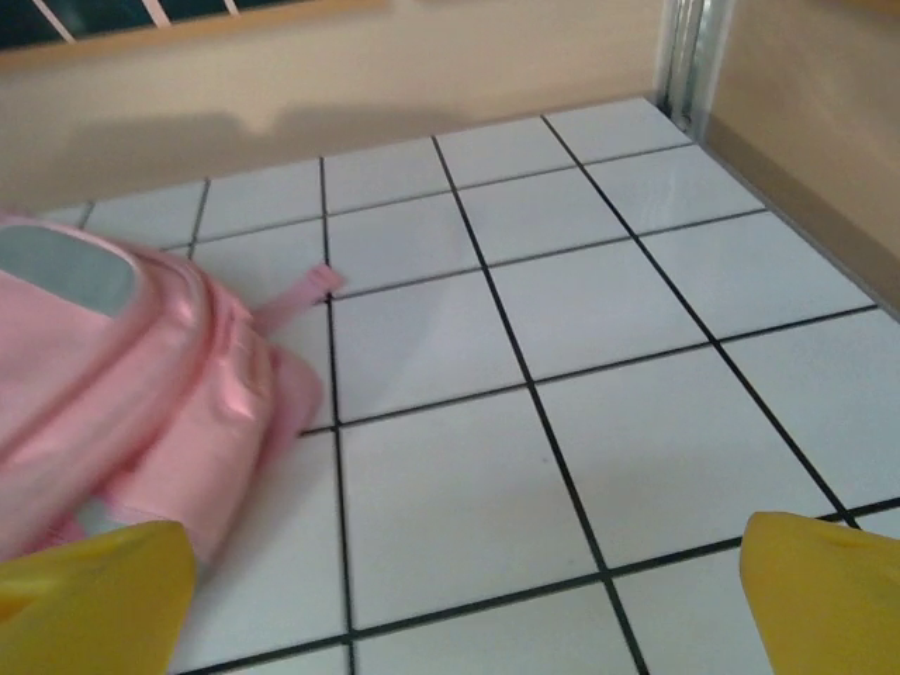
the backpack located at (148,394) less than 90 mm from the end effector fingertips no
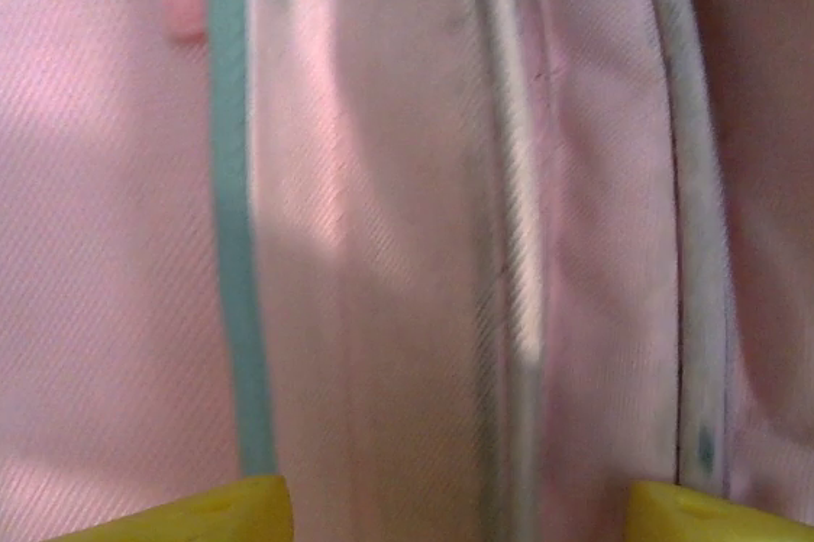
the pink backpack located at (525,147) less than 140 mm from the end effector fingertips yes
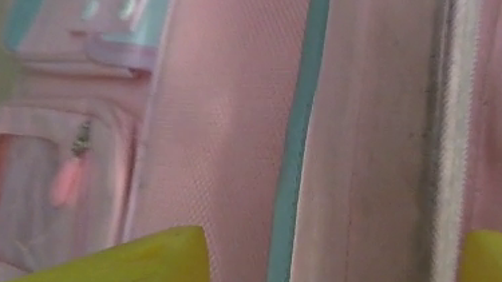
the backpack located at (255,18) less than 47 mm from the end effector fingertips no
